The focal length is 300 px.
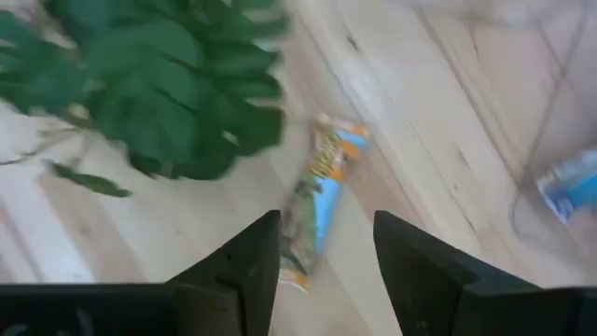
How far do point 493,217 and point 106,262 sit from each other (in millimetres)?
310

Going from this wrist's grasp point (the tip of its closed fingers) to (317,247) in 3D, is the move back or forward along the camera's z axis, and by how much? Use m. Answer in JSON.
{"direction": "forward", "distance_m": 0.117}

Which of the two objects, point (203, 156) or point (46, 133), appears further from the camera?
point (46, 133)

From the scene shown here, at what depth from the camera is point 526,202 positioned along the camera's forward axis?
0.229m

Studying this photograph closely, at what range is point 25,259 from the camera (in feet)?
0.824

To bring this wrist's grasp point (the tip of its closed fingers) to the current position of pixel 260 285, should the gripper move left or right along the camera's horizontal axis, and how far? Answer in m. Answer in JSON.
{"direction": "left", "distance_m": 0.020}

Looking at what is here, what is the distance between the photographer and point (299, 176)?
0.772 ft

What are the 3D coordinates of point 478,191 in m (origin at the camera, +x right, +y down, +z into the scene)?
(0.136, 0.017, 0.231)

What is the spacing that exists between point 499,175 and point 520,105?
2.14 inches

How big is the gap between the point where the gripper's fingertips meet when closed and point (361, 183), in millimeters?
132

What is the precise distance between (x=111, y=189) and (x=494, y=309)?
0.889 ft

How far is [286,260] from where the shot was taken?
9.03 inches

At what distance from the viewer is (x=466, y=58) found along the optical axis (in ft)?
0.753

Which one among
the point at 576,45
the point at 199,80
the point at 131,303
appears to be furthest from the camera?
the point at 576,45

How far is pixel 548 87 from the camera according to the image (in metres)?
0.227

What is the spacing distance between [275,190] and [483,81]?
17.9 centimetres

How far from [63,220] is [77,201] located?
0.067 feet

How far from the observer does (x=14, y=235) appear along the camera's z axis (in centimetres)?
25.1

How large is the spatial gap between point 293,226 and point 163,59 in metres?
0.150

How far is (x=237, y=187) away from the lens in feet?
0.789

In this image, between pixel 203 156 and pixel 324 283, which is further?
pixel 324 283

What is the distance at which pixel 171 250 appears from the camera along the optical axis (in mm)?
244

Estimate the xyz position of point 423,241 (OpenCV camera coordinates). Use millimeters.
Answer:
(33, 19, 81)

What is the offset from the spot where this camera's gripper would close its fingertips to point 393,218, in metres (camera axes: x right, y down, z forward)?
(0.019, -0.003, -0.011)

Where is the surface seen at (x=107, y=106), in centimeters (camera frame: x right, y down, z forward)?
(-7.2, -2.4, 11.3)

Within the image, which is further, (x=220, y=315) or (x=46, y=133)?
(x=46, y=133)

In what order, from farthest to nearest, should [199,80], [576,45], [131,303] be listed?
[576,45] > [199,80] > [131,303]
